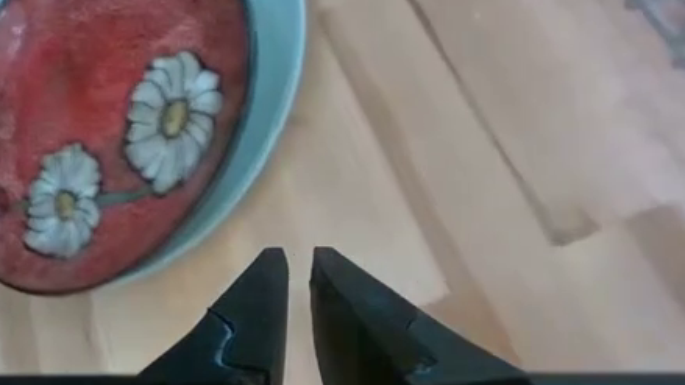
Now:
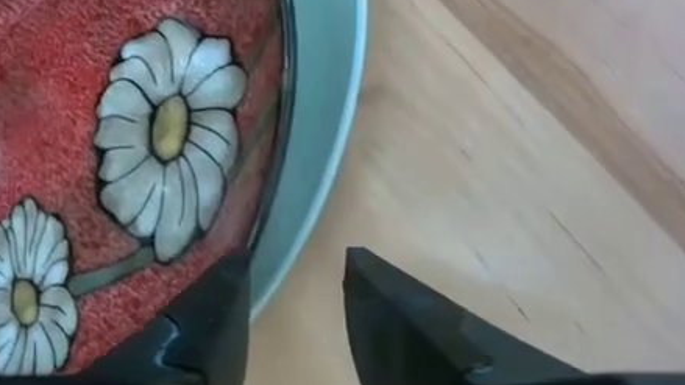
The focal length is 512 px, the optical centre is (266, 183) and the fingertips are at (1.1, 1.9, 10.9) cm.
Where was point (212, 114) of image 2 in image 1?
[202, 116]
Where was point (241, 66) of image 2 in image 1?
[222, 93]
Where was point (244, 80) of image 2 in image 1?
[222, 101]
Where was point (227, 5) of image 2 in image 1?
[221, 54]
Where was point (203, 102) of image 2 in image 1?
[197, 108]
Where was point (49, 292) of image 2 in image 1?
[82, 201]
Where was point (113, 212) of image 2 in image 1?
[130, 161]
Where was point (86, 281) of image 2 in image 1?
[108, 198]
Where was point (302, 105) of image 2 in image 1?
[253, 120]
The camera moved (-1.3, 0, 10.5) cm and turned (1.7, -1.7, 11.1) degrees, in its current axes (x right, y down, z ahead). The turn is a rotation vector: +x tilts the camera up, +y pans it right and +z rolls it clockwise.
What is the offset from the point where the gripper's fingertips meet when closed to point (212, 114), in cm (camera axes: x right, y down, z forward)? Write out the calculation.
Same point in image 1: (202, 116)
Lens distortion: small
With the camera's turn undone = (202, 116) rotated by (-1.7, 1.7, -11.1) degrees = (207, 144)
Parallax in y = 144 - 114 = 30 px
Pixels from centre = 144 - 183 = -39 px
Depth = (focal length * move down - pixels from centre * move ahead) / parallax = (512 * 0 - (-39) * 10.5) / 30 = (0 - (-409.5)) / 30 = 409.5 / 30 = 13.7 cm
Right of the camera = (x - centre x) * depth / focal length = (212 - 266) * 13.7 / 512 = -1.4 cm
Down from the camera = (y - centre y) * depth / focal length = (114 - 183) * 13.7 / 512 = -1.8 cm
Offset = (right, down, depth) - fingertips = (-1.4, -1.8, 13.7) - (1.1, 1.9, 10.9) = (-2.5, -3.7, 2.8) cm
Is that point where the fingertips would close? no
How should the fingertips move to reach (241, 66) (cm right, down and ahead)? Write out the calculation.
Same point in image 1: (222, 93)
Lens distortion: small
With the camera's turn undone = (222, 93) rotated by (-1.7, 1.7, -11.1) degrees = (222, 117)
Parallax in y = 117 - 66 = 51 px
Pixels from centre = 117 - 183 = -66 px
Depth = (focal length * move down - pixels from centre * move ahead) / parallax = (512 * 0 - (-66) * 10.5) / 51 = (0 - (-693)) / 51 = 693 / 51 = 13.6 cm
Right of the camera = (x - centre x) * depth / focal length = (241 - 266) * 13.6 / 512 = -0.7 cm
Down from the camera = (y - centre y) * depth / focal length = (66 - 183) * 13.6 / 512 = -3.1 cm
Offset = (right, down, depth) - fingertips = (-0.7, -3.1, 13.6) - (1.1, 1.9, 10.9) = (-1.8, -5.0, 2.7) cm
Is that point where the fingertips would close? no
